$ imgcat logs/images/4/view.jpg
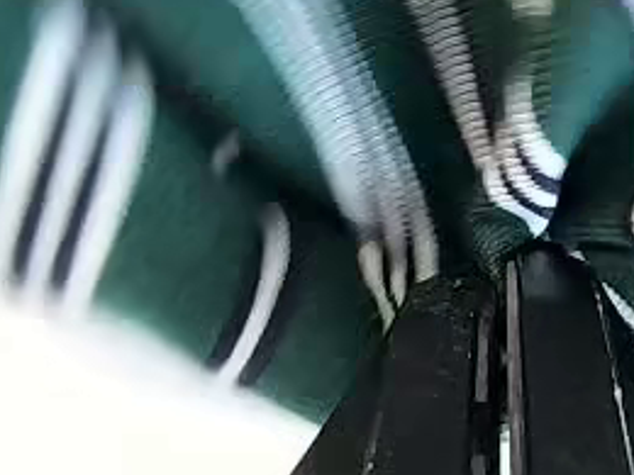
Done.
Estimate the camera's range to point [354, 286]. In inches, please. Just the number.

3.6

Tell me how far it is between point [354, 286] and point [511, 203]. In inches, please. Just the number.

0.9

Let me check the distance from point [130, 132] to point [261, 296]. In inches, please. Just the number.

0.9

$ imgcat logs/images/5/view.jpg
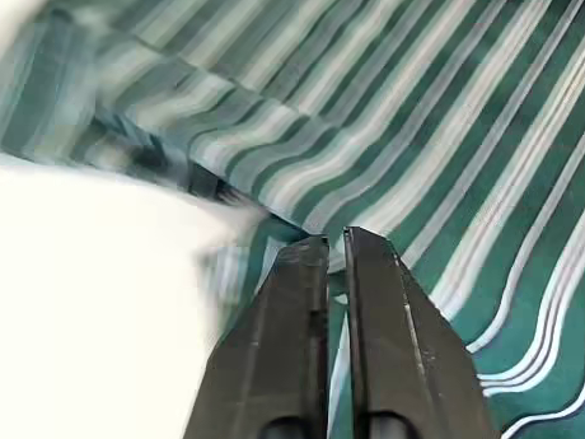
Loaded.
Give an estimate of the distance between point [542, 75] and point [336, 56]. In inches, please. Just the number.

4.5

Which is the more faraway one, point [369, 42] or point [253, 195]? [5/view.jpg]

point [369, 42]

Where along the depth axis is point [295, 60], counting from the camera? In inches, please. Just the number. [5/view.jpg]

9.3

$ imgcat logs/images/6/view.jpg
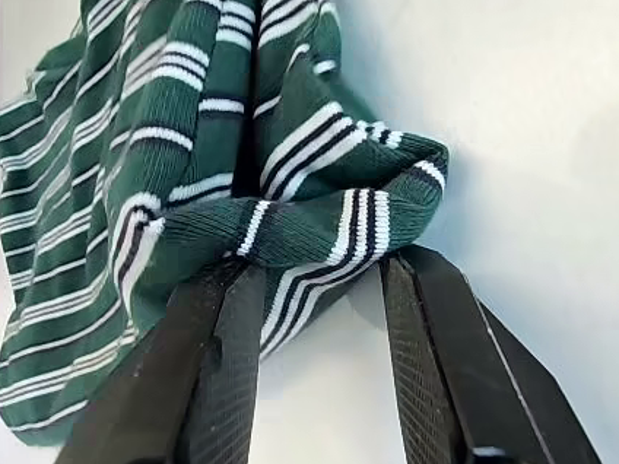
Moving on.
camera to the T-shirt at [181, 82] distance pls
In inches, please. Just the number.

4.2

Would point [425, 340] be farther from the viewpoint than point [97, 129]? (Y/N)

N.

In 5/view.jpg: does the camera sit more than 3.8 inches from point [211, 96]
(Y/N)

Y.

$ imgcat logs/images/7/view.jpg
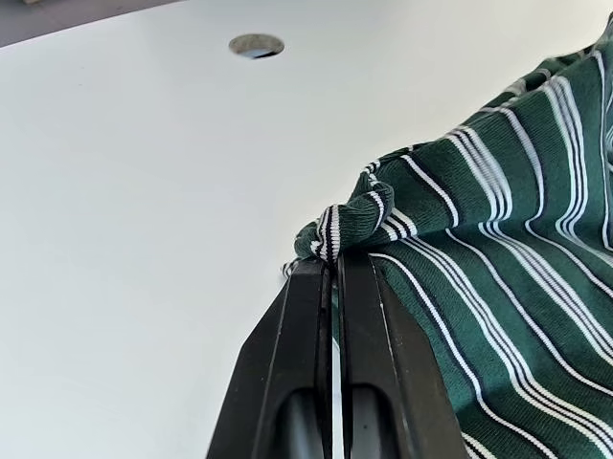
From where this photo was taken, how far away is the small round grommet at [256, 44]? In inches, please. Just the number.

12.3

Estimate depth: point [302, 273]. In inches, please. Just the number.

3.0

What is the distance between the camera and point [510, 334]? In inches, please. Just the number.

4.4

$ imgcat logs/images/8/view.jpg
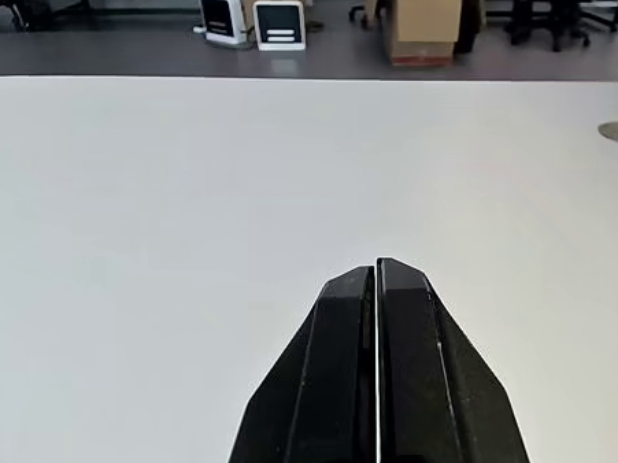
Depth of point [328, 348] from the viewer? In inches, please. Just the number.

2.6

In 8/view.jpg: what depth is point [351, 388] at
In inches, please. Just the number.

2.4

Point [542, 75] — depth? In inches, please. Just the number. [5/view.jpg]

8.0

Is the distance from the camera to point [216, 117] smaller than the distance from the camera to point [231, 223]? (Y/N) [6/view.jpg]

N.

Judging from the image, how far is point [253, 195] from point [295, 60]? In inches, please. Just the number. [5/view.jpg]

3.9

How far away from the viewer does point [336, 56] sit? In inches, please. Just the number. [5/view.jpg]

9.2

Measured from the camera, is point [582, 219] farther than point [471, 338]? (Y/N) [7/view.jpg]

Y.

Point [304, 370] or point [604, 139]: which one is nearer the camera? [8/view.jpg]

point [304, 370]

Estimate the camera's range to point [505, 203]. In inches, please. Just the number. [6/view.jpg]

3.5

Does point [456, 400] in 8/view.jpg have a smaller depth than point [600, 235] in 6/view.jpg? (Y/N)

Y.

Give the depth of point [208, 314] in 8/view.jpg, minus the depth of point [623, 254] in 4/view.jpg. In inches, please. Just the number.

5.5

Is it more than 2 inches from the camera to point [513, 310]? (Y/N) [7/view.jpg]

Y.

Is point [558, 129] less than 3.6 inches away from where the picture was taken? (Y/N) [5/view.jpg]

N.

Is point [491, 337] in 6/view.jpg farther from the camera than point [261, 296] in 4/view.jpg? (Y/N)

N.

